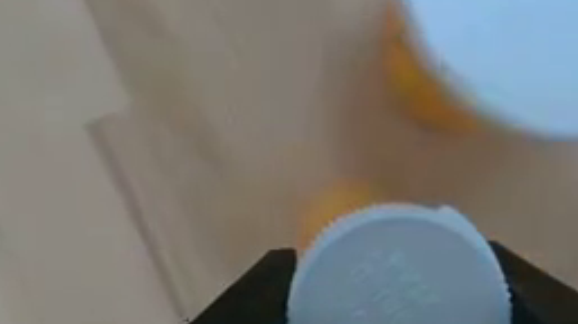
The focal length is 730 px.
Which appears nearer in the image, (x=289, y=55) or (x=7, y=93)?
(x=289, y=55)

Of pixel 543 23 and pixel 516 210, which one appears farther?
pixel 516 210

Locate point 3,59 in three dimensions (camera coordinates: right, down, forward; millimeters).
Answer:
(-116, -42, 297)

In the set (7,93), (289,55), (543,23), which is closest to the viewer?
(543,23)

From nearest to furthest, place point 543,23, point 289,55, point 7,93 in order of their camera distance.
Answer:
point 543,23, point 289,55, point 7,93

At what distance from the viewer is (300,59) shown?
142 mm

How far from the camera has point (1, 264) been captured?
0.968 feet

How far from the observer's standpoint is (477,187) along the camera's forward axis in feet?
0.474

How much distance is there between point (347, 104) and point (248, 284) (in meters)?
0.062

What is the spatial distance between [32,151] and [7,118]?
17mm

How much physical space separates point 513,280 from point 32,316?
9.73 inches

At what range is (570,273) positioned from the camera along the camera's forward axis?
0.473 ft

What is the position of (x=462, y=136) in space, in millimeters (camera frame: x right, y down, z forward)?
(35, -5, 145)

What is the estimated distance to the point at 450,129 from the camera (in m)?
0.146

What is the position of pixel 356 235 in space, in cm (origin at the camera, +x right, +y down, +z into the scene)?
(0.8, 0.8, 8.1)

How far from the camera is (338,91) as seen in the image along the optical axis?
0.145 m

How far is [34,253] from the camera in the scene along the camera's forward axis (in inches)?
11.61

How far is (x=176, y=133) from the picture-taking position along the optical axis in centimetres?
29.5

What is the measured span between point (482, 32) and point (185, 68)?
0.735 ft

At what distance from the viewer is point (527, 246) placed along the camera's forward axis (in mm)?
144
